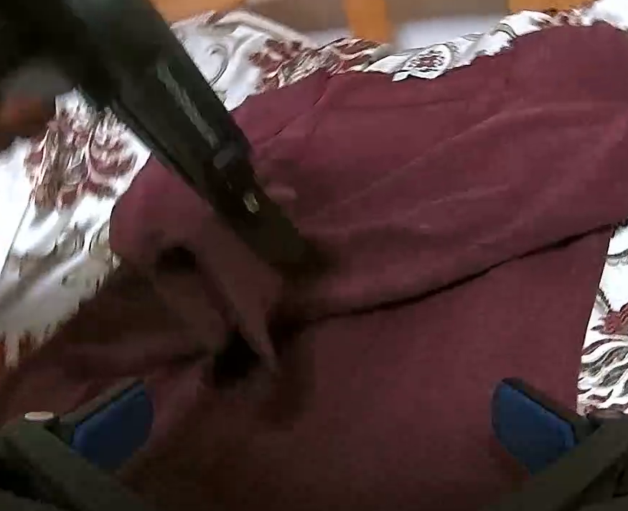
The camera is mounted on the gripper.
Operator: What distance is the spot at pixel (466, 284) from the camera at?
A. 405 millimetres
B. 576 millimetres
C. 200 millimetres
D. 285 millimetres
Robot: D
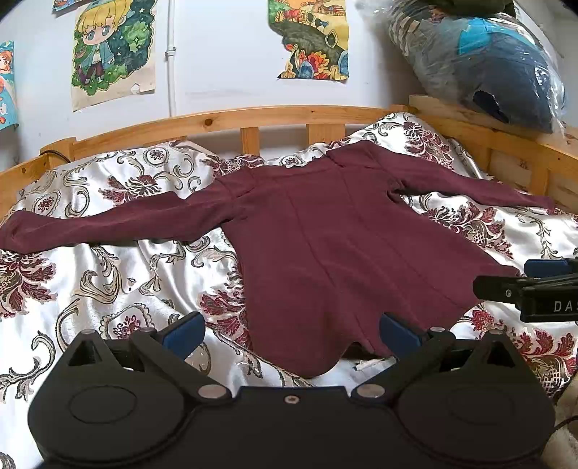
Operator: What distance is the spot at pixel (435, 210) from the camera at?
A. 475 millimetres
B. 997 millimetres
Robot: A
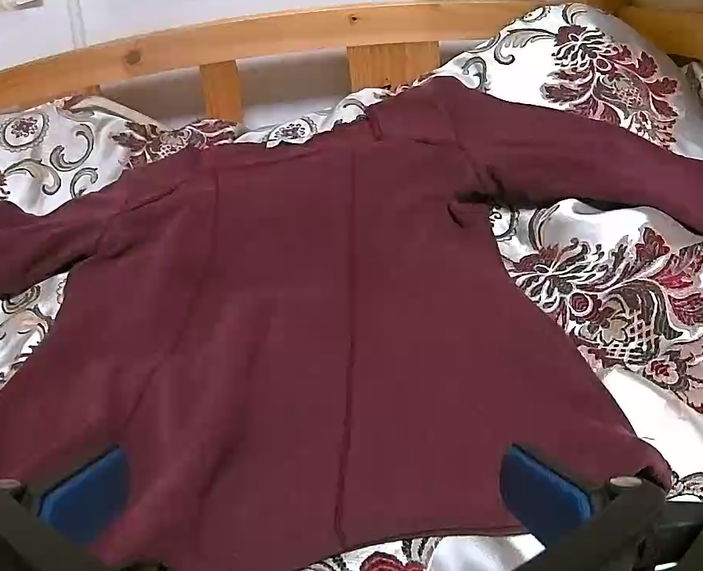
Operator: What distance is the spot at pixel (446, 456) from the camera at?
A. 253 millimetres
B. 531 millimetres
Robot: A
